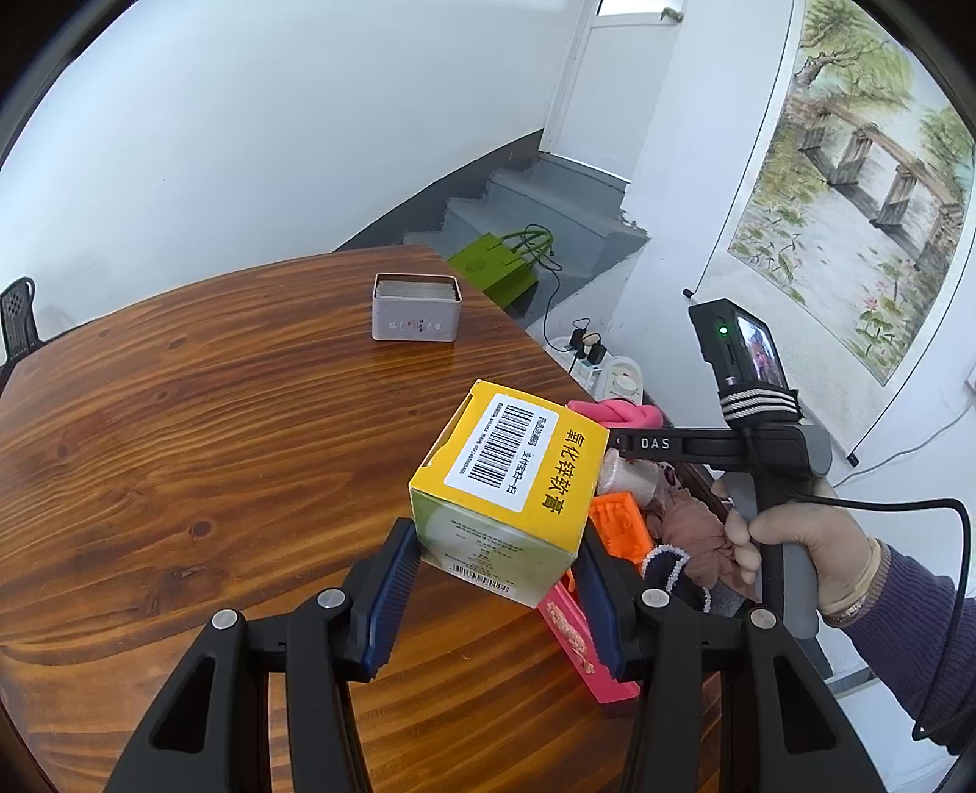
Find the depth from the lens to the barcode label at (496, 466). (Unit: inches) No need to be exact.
Roughly 4 inches
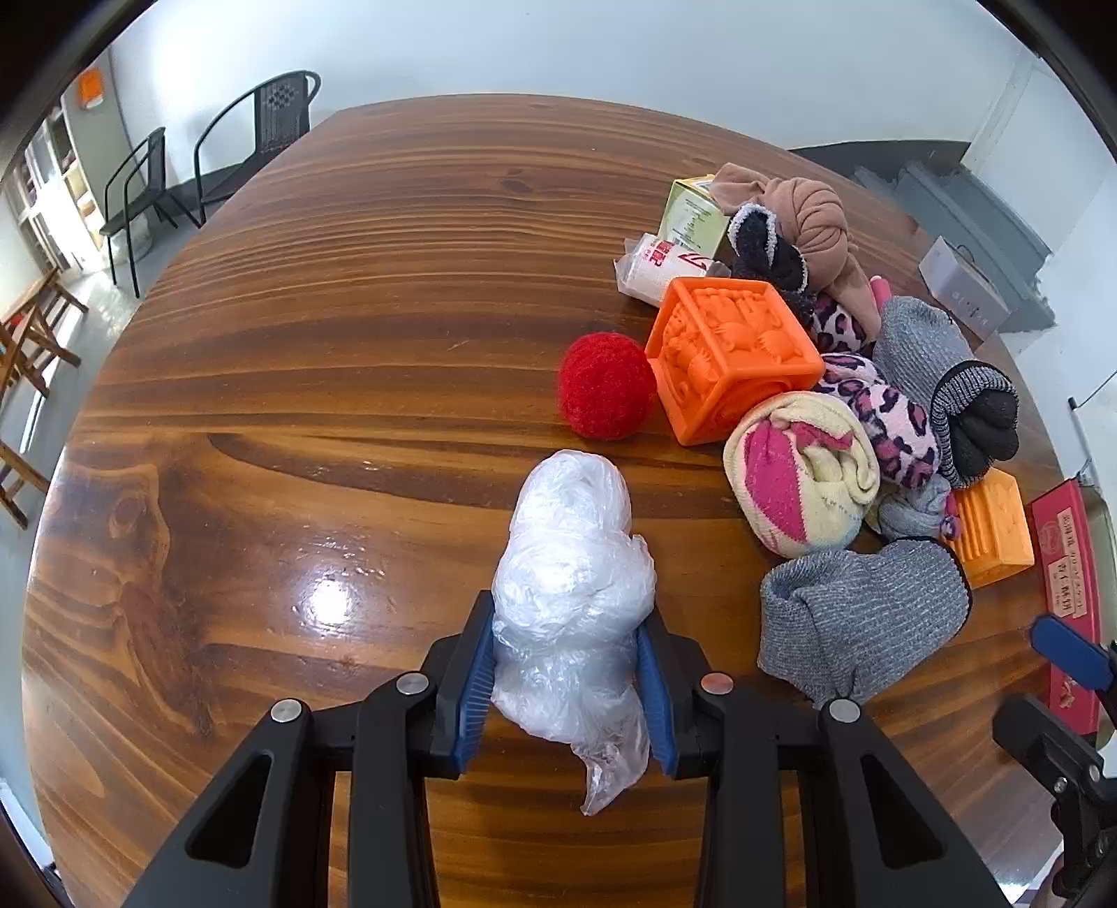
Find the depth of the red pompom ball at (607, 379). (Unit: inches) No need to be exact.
Roughly 6 inches
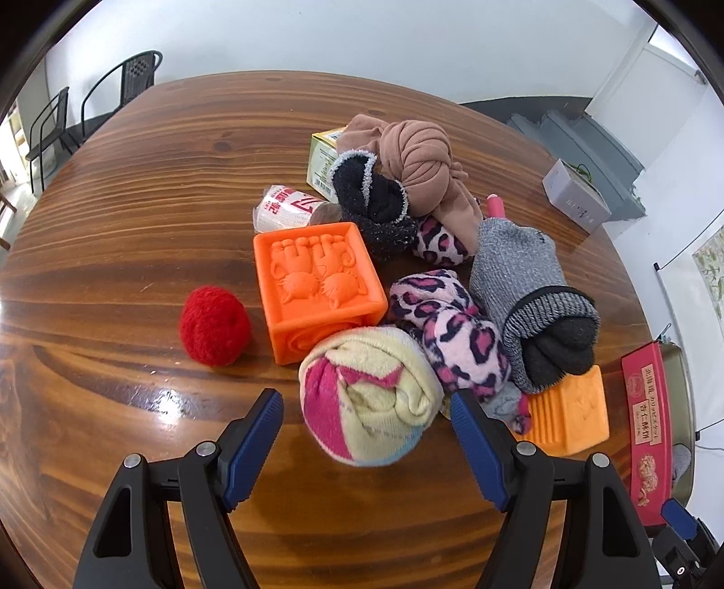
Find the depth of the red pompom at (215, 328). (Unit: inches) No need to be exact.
Roughly 5 inches
